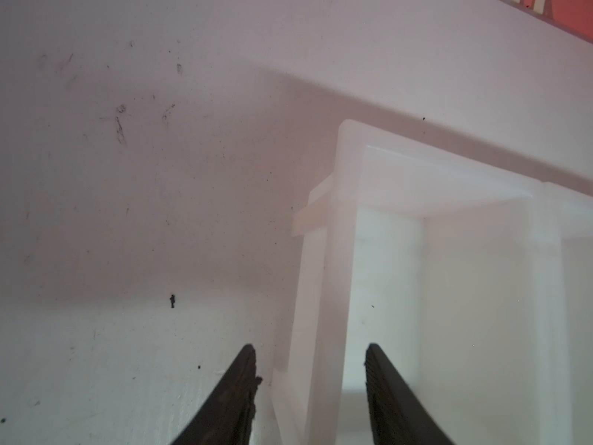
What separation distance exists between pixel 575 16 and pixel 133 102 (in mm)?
534

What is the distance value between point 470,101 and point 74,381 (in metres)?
0.351

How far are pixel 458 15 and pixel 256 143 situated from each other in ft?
0.827

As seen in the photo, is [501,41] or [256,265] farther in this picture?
[501,41]

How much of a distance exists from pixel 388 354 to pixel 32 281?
21.3cm

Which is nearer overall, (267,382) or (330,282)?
(330,282)

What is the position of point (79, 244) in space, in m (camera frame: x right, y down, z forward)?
(-0.117, 0.011, 0.142)

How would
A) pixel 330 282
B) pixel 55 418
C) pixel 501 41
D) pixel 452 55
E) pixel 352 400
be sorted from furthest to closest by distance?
1. pixel 501 41
2. pixel 452 55
3. pixel 352 400
4. pixel 55 418
5. pixel 330 282

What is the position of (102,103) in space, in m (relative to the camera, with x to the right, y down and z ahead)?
(-0.114, -0.066, 0.153)

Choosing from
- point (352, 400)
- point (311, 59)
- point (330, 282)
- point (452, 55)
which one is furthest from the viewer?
point (452, 55)

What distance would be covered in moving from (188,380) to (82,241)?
9.3cm

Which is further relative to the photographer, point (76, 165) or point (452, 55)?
point (452, 55)

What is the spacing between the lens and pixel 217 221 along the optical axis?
161 millimetres

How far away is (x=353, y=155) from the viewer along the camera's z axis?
10.5cm

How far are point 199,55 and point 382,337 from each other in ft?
0.728

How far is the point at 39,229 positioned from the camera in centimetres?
13.9

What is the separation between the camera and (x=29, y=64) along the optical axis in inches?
5.78

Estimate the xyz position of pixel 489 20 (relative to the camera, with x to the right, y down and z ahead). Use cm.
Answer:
(20.9, -20.4, 25.3)

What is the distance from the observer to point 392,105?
0.676 feet

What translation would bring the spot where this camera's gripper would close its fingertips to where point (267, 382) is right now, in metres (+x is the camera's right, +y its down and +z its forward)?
(-0.022, 0.043, 0.063)

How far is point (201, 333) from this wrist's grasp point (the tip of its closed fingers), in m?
0.084

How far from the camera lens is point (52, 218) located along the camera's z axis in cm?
14.1

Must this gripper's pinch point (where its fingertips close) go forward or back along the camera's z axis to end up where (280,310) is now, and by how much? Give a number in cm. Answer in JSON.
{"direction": "forward", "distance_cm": 6.9}

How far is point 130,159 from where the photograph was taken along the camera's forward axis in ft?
0.503

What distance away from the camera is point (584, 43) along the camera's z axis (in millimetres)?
296

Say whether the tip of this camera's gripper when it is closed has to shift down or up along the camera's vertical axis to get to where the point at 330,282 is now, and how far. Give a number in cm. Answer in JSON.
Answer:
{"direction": "up", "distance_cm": 2.8}

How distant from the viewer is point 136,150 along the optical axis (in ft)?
0.507
